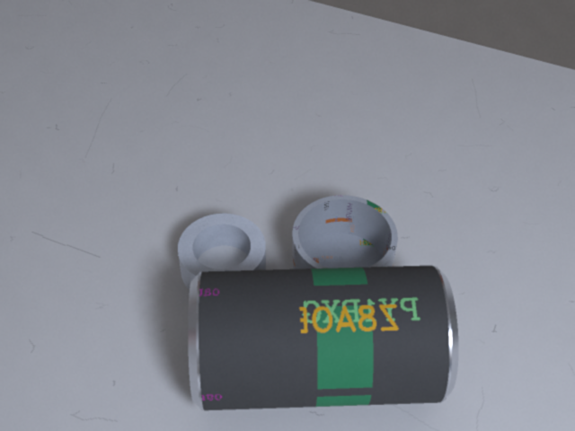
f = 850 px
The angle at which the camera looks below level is 49°.
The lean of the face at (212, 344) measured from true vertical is 55°.
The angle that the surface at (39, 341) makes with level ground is 0°.
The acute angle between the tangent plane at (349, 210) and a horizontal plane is 89°.
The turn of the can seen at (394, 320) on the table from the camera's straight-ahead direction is 87°.
